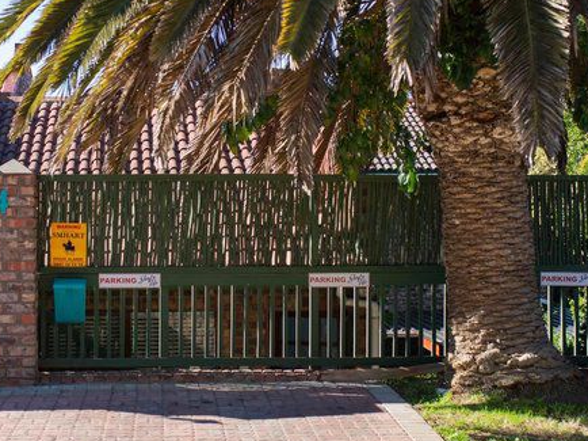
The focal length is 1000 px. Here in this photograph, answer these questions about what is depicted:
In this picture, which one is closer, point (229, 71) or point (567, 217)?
point (229, 71)

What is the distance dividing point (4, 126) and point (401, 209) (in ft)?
40.4

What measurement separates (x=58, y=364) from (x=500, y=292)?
14.5 ft

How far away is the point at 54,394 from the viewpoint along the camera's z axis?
9.30 meters

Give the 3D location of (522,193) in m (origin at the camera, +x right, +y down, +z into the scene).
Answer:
(2.16, -0.26, 9.69)

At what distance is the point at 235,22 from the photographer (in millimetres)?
9310

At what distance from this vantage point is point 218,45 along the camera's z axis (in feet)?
30.2

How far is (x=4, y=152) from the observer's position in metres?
19.1

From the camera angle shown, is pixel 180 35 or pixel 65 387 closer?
pixel 180 35

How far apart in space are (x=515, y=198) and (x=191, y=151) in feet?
11.6

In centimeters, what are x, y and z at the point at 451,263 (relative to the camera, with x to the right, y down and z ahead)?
(151, 41, 978)

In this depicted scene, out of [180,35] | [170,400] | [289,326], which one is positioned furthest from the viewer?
[289,326]

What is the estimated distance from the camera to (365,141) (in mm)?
9681

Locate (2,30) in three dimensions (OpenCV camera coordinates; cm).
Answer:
(-258, -168, 863)

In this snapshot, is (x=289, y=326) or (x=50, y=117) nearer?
(x=289, y=326)

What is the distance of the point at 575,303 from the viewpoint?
36.3 ft

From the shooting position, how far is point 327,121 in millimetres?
10047

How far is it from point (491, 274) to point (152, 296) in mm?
3577

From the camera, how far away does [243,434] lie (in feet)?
26.3

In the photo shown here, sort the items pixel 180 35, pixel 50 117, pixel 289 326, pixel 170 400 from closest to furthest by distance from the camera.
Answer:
1. pixel 180 35
2. pixel 170 400
3. pixel 289 326
4. pixel 50 117

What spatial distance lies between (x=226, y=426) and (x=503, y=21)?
3902 millimetres

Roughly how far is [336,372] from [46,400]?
3107 mm

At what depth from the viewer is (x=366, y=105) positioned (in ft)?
30.5
